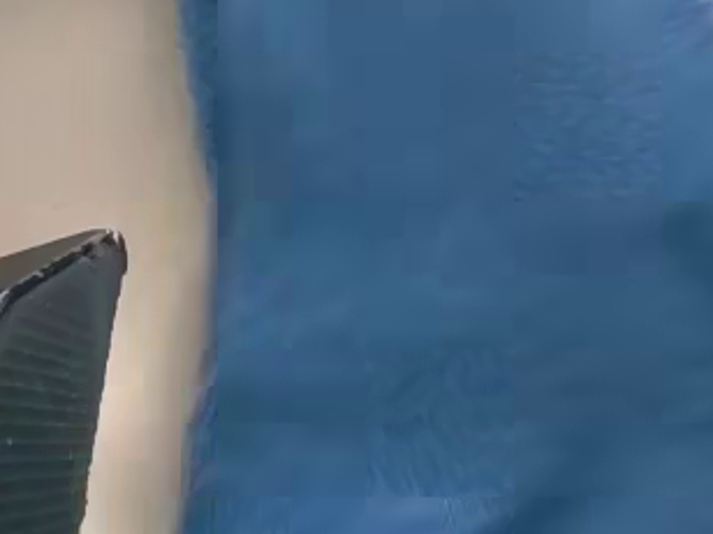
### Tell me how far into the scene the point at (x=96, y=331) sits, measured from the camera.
It's roughly 9.7 cm from the lens.

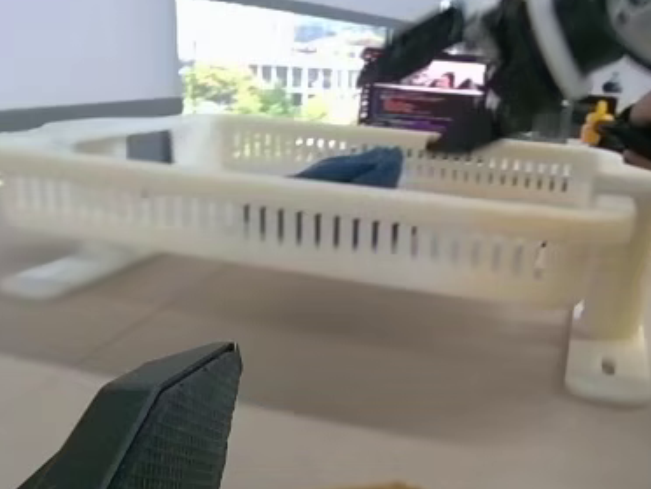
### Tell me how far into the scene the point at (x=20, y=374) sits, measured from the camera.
It's roughly 38.4 cm from the lens.

